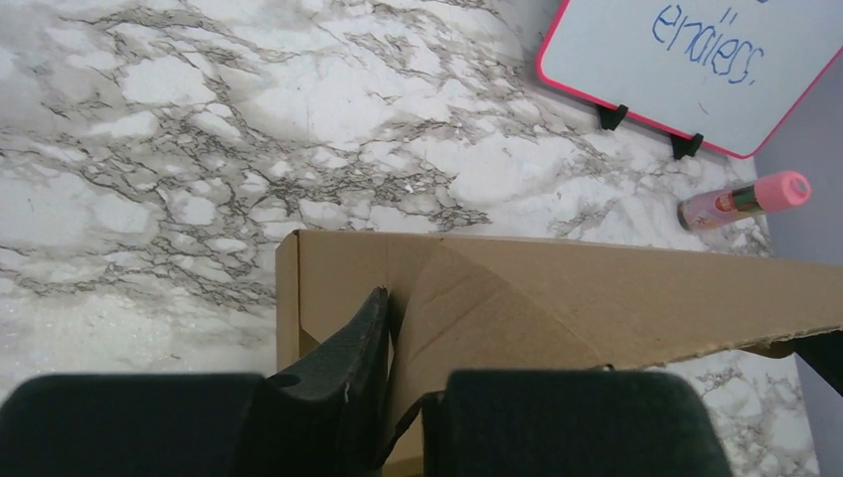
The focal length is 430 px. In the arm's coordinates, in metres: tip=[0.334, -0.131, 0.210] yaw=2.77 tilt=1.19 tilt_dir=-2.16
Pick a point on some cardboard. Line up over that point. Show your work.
Cardboard: pixel (507, 303)
Going straight down, the gripper lands at: (404, 297)
Offset right in the image ≈ -0.004 m
Offset up in the image ≈ -0.010 m
Image right, in the arm's axes = (cos(yaw), sin(yaw)) = (cos(2.77), sin(2.77)) = (-0.932, 0.363)
Image up, in the arm's axes = (-sin(yaw), cos(yaw)) = (-0.363, -0.932)
Move = offset right * image right + offset up * image up = -0.004 * (-0.932, 0.363) + (-0.010) * (-0.363, -0.932) = (0.007, 0.008) m
Goal = tip + move = (0.334, -0.131) + (0.007, 0.008) = (0.341, -0.123) m
Length of the move = sqrt(0.007^2 + 0.008^2) = 0.011 m
Lined up before moving (within 0.02 m)? 0.011 < 0.02, so yes
